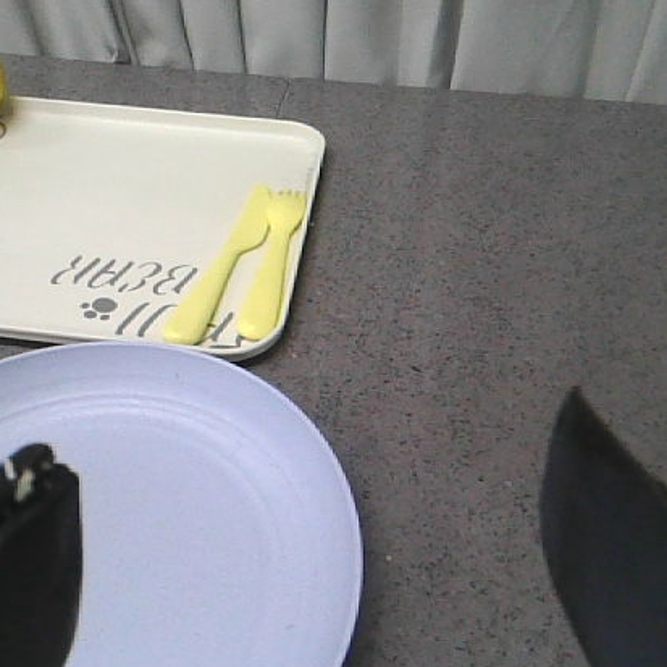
fingertips → the tray at pixel x=62, y=223 (centimetres): 44
jaws-to-plate at pixel x=223, y=545 translation (centimetres; use signs: + is right and up and forward): [-3, -15, +18]
the yellow fork at pixel x=259, y=312 lateral displacement from the gripper axis (centimetres; positive means right): -2
fingertips to the yellow fork at pixel x=259, y=312 along approach axis (centimetres): 31
